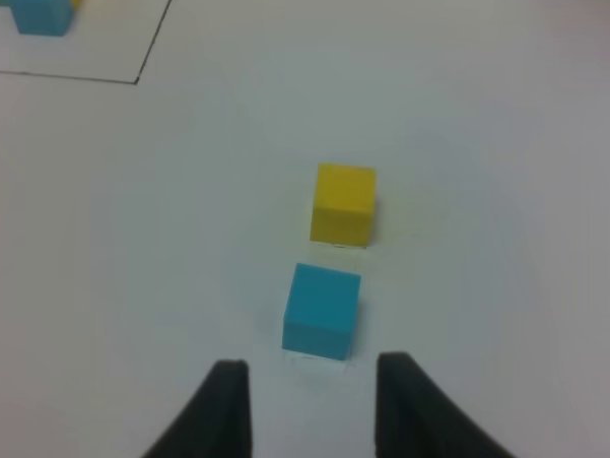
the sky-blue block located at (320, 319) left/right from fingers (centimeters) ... 2 to the right
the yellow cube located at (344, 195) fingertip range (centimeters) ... 30
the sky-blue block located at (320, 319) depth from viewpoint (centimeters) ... 36
